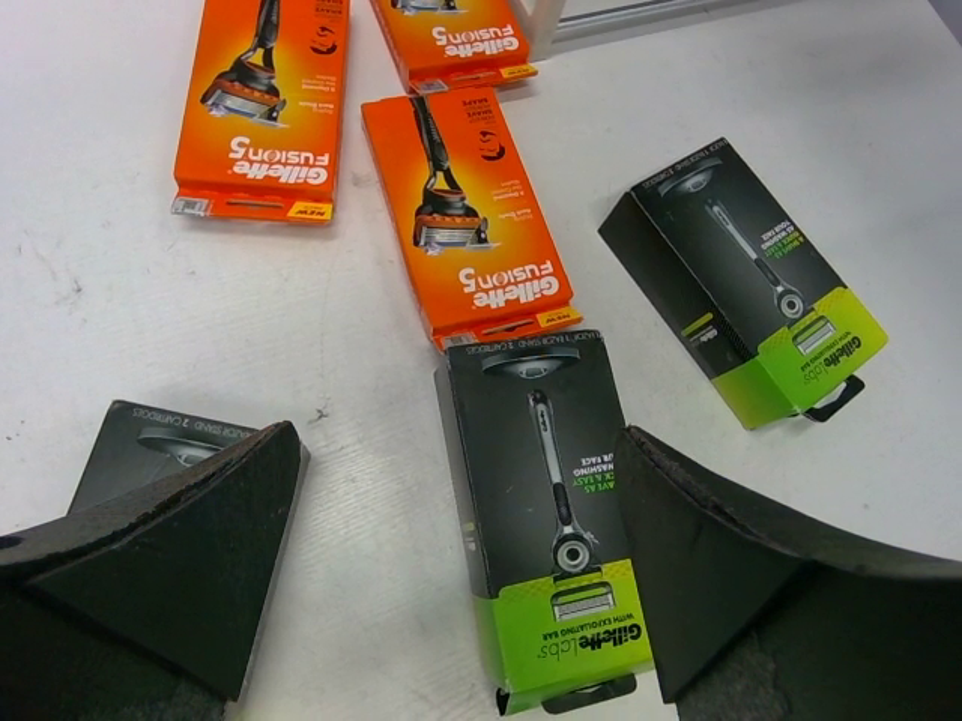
<question>left/right distance from the fingertips to the orange razor pack at 448,44
Use a full sentence.</question>
<answer>The horizontal offset in the image from the tool tip to the orange razor pack at 448,44 is 0.023 meters left.</answer>
<question>Checking: how far is the orange razor pack at 448,44 from my camera right now? Use a full sentence.</question>
<answer>The estimated depth of the orange razor pack at 448,44 from the camera is 0.438 meters.</answer>
<question>Tool tip moves 0.4 meters along its heading. Still short of the black-and-lime pack at 762,314 afterwards? (Y/N)</question>
<answer>N</answer>
<question>Is the black-and-lime pack at 762,314 right of the gripper or left of it? Use a full sentence.</question>
<answer>The black-and-lime pack at 762,314 lies to the gripper's right.</answer>
